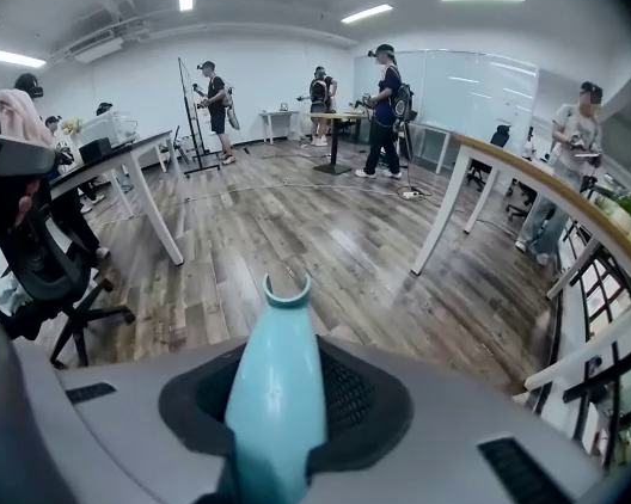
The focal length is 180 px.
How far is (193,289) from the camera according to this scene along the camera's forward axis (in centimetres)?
86.9

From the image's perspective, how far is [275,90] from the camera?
11.302 ft

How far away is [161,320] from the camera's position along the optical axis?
2.307ft

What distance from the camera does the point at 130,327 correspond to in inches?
24.82

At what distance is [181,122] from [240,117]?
54.91 inches

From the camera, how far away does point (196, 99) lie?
2625 mm

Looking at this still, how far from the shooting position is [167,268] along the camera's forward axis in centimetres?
96.4

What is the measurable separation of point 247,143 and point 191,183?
258.1 cm

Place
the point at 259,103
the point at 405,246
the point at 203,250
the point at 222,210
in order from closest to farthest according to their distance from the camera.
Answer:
the point at 203,250, the point at 405,246, the point at 222,210, the point at 259,103

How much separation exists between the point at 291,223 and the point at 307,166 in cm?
152.2

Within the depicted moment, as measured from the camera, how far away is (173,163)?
1.430m

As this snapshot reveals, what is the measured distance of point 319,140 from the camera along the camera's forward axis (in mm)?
3658

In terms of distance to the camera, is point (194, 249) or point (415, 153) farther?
point (415, 153)

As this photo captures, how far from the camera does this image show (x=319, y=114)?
1.874 meters

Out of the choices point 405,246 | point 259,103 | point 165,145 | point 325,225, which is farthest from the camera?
point 259,103

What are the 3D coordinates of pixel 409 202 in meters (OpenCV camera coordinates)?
(0.973, -0.501, 1.752)

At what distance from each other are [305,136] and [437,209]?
14.036ft

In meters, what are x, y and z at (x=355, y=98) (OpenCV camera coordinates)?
(1.269, -4.360, 4.236)

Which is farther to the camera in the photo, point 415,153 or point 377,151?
point 415,153

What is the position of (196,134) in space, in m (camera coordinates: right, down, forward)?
(-2.550, -2.624, 3.024)

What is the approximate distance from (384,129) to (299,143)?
2.677 m

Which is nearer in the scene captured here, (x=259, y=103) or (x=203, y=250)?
(x=203, y=250)

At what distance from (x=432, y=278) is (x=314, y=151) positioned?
3.214m
